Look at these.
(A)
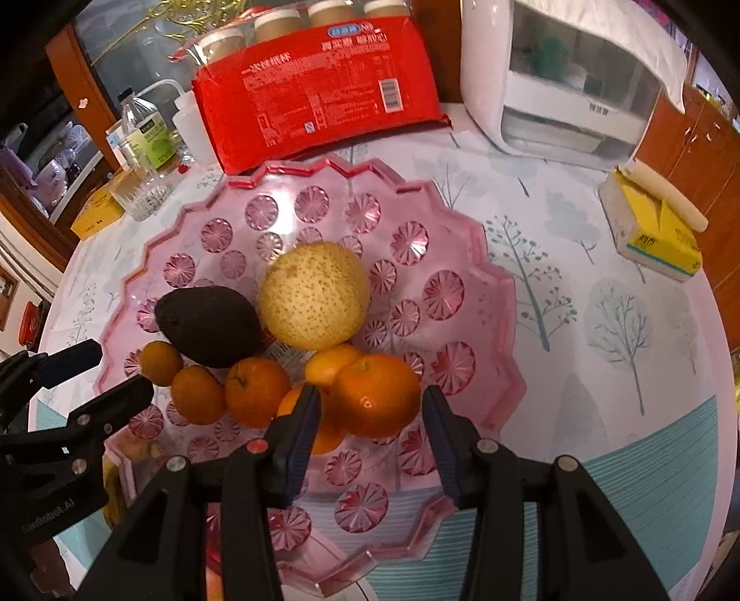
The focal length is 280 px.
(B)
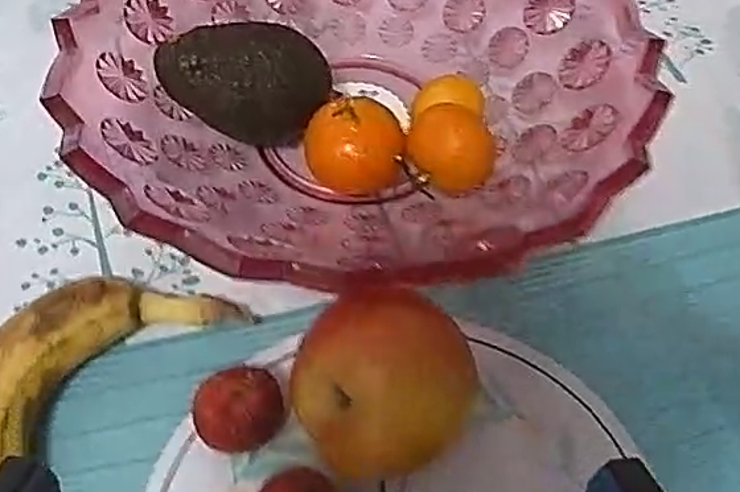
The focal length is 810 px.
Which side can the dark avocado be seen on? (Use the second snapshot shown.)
left
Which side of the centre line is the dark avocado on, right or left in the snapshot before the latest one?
left
